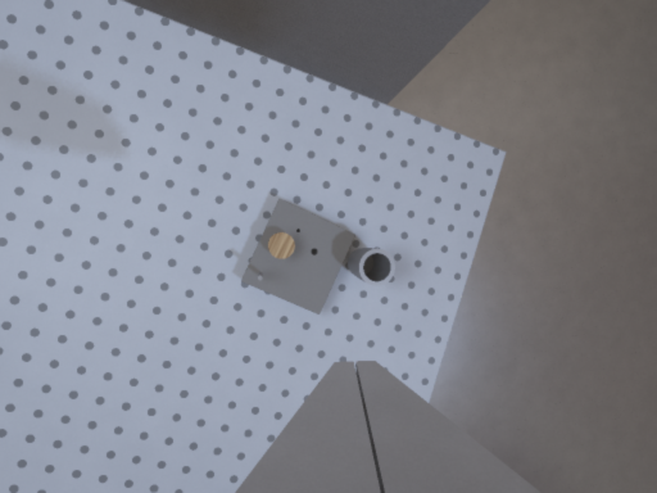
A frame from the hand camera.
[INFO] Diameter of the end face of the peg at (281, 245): 26 millimetres
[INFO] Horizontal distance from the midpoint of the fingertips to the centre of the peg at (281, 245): 43 millimetres
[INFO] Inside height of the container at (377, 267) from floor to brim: 53 millimetres
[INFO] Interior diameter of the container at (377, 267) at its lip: 27 millimetres
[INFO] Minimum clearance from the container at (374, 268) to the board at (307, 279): 6 millimetres
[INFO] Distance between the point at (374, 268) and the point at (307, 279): 75 millimetres
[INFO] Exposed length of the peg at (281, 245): 15 millimetres
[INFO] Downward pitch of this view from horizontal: 80 deg
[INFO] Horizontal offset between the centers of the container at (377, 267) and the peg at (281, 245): 92 millimetres
